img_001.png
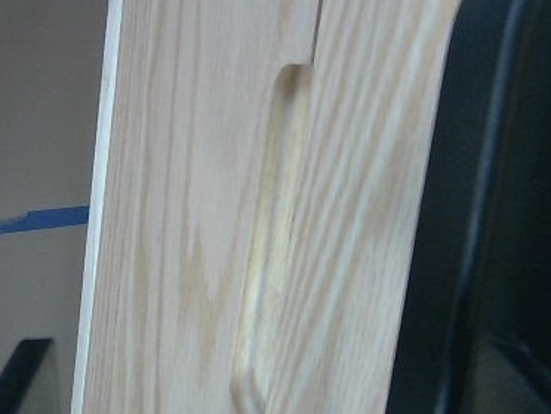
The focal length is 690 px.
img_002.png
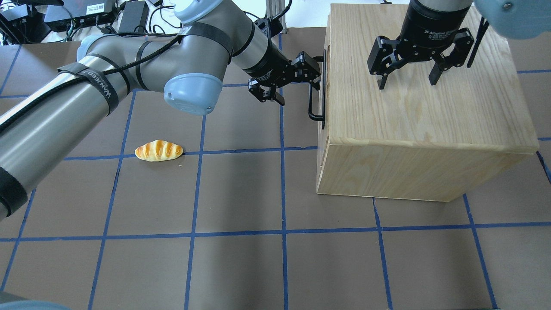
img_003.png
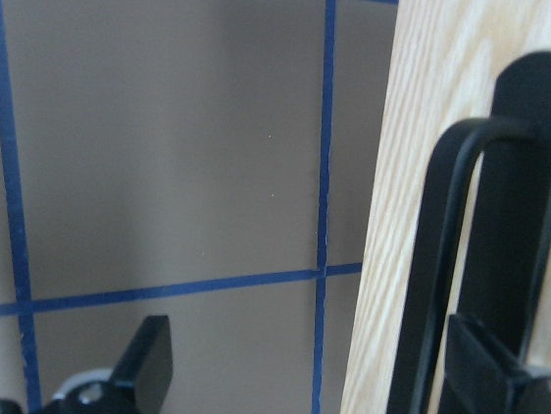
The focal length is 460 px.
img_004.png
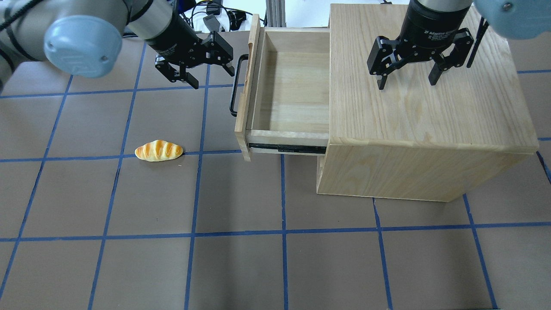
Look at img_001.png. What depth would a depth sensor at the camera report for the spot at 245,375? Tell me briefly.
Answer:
243 millimeters or so.
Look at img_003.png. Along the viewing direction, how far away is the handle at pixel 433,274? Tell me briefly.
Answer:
Approximately 137 millimeters.
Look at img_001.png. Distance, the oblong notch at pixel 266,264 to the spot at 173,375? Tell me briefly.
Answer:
Roughly 76 millimeters.
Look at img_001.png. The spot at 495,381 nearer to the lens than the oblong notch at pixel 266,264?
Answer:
Yes.
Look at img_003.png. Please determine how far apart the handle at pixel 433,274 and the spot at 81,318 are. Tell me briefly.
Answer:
Roughly 294 millimeters.
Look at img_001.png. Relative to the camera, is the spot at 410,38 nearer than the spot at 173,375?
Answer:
Yes.
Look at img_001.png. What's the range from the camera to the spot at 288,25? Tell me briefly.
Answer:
About 218 millimeters from the camera.
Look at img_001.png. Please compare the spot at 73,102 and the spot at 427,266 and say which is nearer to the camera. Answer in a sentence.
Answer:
The spot at 427,266 is closer.
